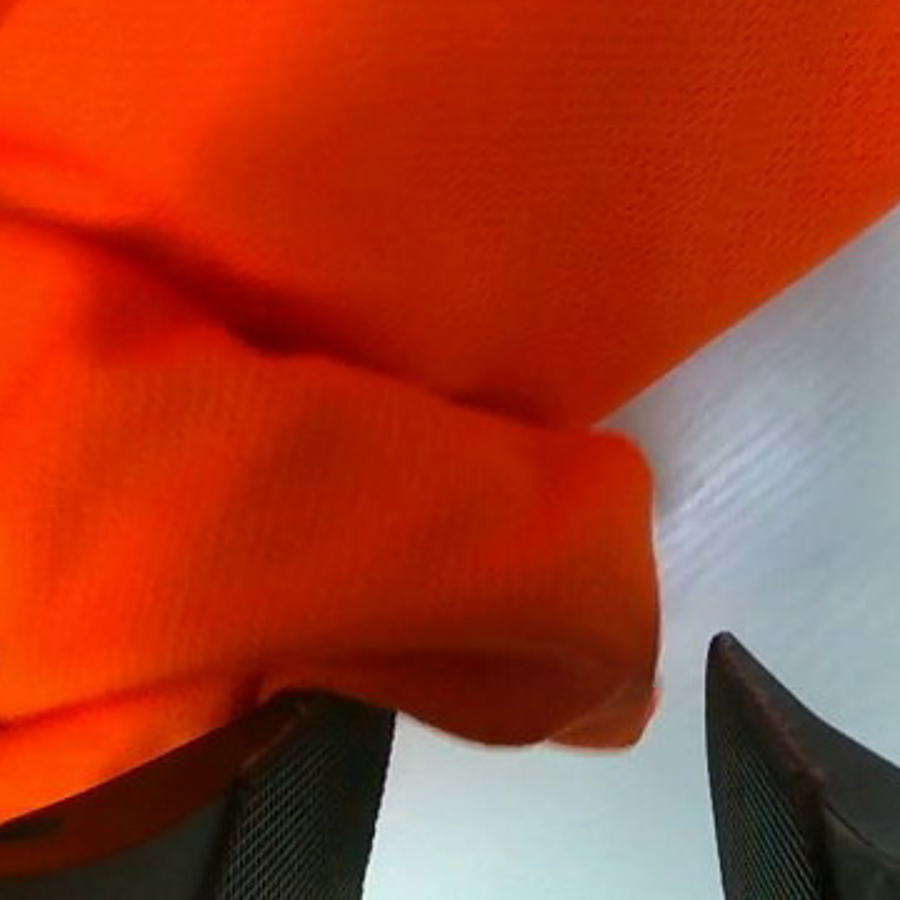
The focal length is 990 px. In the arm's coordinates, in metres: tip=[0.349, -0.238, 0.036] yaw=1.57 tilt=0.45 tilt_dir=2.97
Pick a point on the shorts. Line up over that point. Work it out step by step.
Shorts: at (286, 528)
Spot straight below the gripper: (545, 646)
Gap right in the image ≈ -0.031 m
Gap up in the image ≈ 0.030 m
Image right, in the arm's axes = (cos(yaw), sin(yaw)) = (cos(1.57), sin(1.57)) = (0.001, 1.000)
Image up, in the arm's axes = (-sin(yaw), cos(yaw)) = (-1.000, 0.001)
Move = gap right · image right + gap up · image up = -0.031 · (0.001, 1.000) + 0.030 · (-1.000, 0.001) = (-0.030, -0.031) m
Goal = tip + move = (0.349, -0.238) + (-0.030, -0.031) = (0.319, -0.269) m
Length of the move = √((-0.030)² + (-0.031)²) = 0.043 m
Lined up already (within 0.02 m)? 0.043 ≥ 0.02, so no
